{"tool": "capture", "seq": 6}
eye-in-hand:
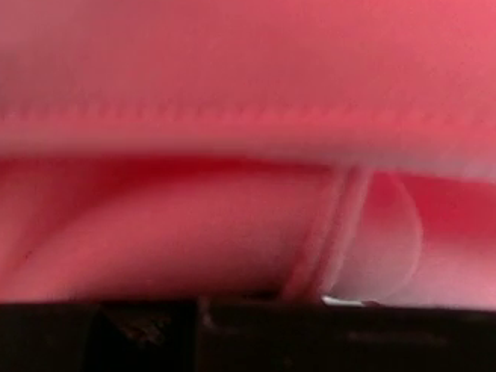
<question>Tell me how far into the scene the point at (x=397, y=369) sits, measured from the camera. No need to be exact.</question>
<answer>approx. 0.03 m</answer>
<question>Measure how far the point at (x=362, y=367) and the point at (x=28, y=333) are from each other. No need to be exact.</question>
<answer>approx. 0.02 m</answer>
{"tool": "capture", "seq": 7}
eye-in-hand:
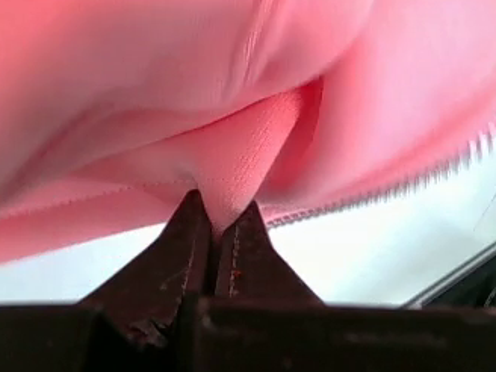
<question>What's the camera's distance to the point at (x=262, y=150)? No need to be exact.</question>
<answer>approx. 0.13 m</answer>
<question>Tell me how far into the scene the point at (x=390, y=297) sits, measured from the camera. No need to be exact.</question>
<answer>approx. 0.42 m</answer>
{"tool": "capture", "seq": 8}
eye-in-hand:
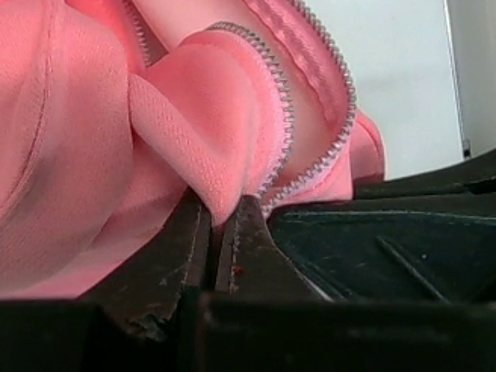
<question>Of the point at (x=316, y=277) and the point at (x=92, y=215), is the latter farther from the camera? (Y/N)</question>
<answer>N</answer>
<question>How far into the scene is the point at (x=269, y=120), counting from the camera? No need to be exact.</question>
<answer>approx. 0.15 m</answer>
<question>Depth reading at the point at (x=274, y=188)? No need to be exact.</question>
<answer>approx. 0.17 m</answer>
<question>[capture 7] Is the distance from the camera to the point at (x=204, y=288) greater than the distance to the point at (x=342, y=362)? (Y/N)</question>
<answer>Y</answer>
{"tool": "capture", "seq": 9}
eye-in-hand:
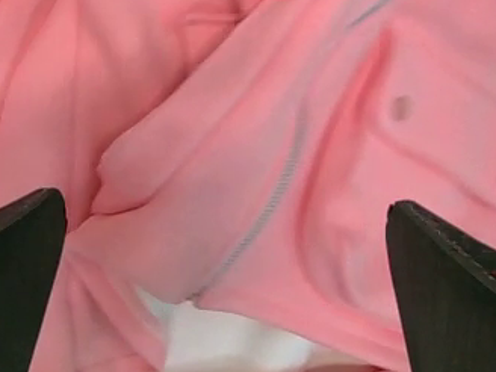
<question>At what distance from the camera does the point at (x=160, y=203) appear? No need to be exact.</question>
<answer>approx. 0.29 m</answer>
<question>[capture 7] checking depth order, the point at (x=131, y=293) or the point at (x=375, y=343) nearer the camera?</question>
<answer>the point at (x=375, y=343)</answer>
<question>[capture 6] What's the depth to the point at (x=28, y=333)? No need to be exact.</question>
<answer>approx. 0.03 m</answer>
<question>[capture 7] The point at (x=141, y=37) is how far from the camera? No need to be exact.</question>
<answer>approx. 0.13 m</answer>
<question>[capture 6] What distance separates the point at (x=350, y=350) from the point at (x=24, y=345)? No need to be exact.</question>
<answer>approx. 0.02 m</answer>
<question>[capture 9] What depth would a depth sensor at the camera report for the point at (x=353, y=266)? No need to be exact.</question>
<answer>approx. 0.36 m</answer>
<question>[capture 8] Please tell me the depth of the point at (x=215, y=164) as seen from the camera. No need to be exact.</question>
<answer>approx. 0.13 m</answer>
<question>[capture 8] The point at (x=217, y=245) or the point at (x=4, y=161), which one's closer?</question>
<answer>the point at (x=217, y=245)</answer>
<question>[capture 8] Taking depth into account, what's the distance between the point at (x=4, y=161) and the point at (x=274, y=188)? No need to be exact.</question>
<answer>approx. 0.07 m</answer>
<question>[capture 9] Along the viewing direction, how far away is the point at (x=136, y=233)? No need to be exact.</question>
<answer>approx. 0.28 m</answer>
